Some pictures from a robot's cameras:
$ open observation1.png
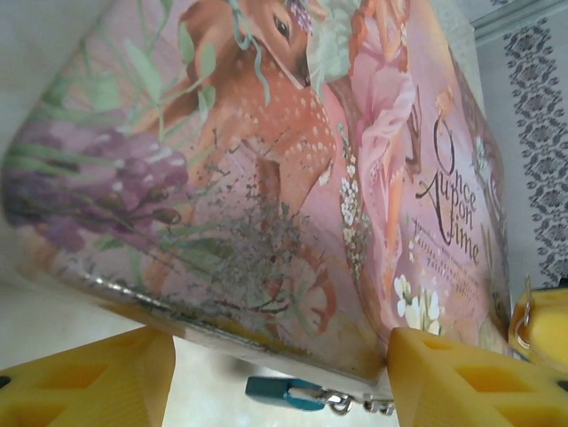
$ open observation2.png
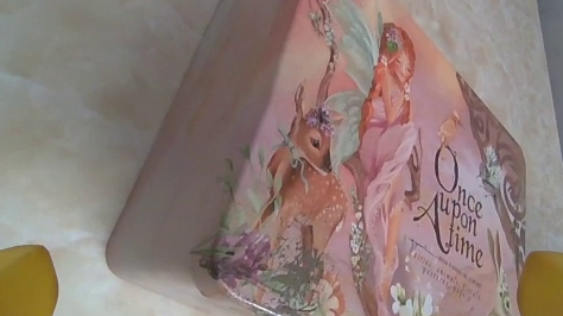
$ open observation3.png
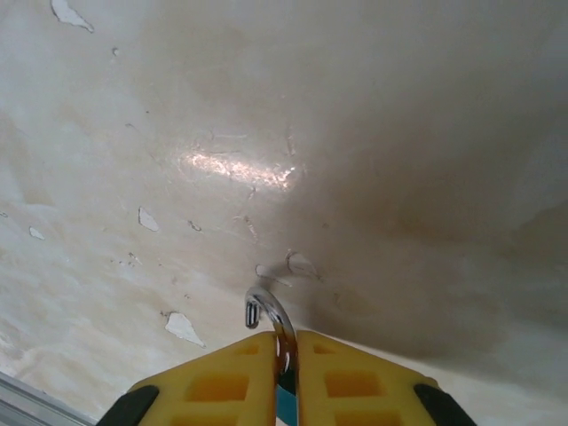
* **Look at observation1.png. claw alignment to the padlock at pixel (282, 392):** right: 0cm / down: 5cm
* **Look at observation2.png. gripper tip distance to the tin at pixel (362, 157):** 12cm
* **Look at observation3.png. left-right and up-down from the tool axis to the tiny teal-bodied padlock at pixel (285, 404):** left: 0cm / down: 1cm
